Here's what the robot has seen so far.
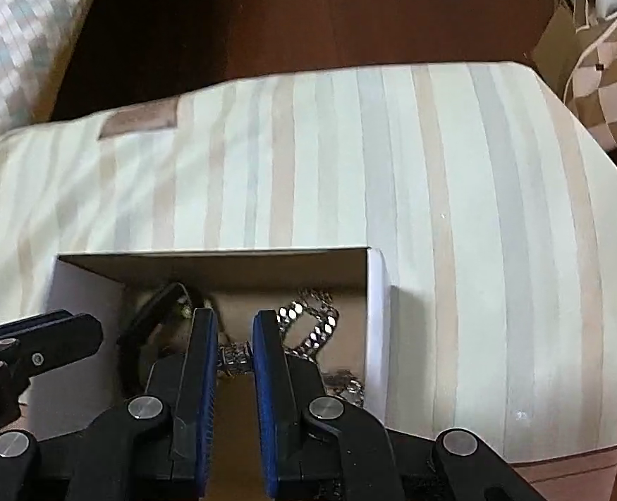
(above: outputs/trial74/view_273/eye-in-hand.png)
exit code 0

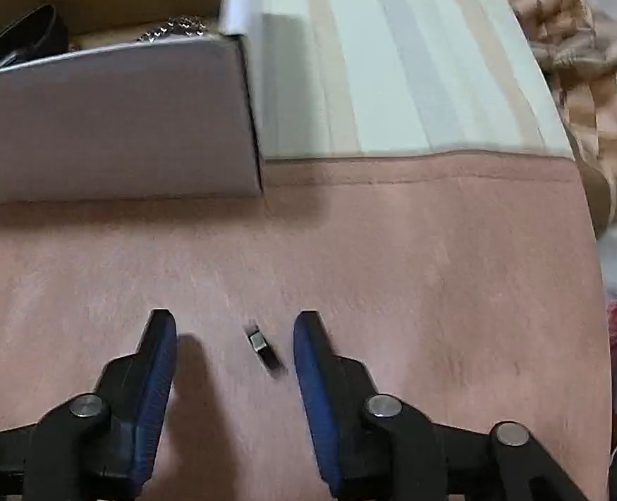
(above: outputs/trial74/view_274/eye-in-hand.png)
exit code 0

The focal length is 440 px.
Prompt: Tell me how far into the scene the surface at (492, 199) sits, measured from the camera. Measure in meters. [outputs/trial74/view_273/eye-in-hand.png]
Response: 0.232 m

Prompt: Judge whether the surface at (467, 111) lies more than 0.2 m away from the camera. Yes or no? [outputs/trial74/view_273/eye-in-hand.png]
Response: Yes

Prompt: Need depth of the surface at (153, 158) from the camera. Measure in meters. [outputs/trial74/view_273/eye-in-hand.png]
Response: 0.301 m

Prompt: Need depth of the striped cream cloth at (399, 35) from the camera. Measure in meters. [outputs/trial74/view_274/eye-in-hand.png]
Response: 0.195 m

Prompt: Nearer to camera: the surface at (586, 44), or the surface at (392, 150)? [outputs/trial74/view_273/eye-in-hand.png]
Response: The surface at (392, 150)

